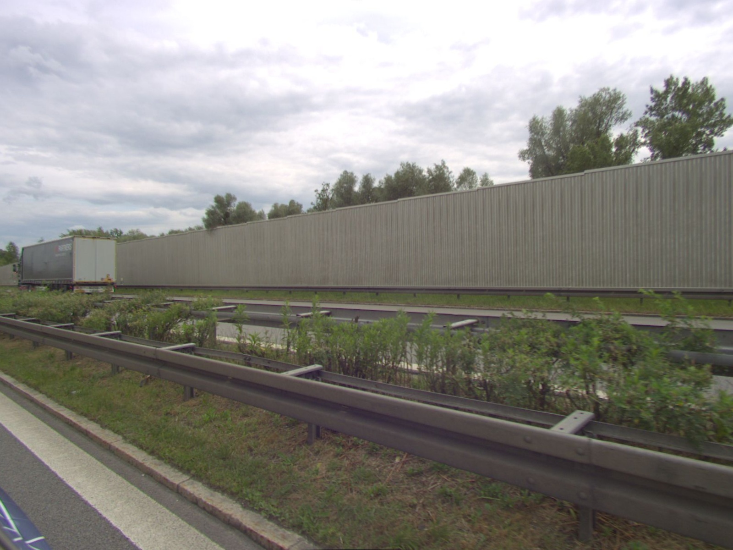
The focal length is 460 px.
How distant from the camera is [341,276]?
23446mm

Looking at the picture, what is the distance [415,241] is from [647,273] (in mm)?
8958

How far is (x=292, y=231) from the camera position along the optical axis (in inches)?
1018

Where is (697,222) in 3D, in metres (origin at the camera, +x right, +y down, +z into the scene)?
(9.83, -1.51, 13.70)

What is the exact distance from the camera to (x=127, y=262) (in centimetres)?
2886

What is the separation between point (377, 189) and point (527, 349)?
2407 inches

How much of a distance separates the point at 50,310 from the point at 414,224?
14.3 m

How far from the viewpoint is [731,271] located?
43.5 ft

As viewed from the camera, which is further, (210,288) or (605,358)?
(210,288)

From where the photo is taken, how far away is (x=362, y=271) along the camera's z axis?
22437 mm

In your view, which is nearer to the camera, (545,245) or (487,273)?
(545,245)

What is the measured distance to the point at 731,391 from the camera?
2276mm

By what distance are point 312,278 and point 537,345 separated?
2209cm

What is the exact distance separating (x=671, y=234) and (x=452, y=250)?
7.61 meters

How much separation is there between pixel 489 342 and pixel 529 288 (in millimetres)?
12263

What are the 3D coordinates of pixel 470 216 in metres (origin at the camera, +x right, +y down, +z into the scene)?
(4.21, -2.32, 18.55)

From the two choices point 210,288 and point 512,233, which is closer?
point 512,233

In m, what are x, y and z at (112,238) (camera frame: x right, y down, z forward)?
(-15.80, -2.20, 28.24)

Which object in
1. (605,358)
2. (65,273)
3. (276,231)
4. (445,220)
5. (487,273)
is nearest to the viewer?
(605,358)

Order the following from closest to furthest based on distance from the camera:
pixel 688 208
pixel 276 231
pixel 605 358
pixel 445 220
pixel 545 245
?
pixel 605 358
pixel 688 208
pixel 545 245
pixel 445 220
pixel 276 231

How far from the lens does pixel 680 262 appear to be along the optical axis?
46.1 feet

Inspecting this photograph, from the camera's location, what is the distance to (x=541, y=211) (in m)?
16.7

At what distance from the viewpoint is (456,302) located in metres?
17.0
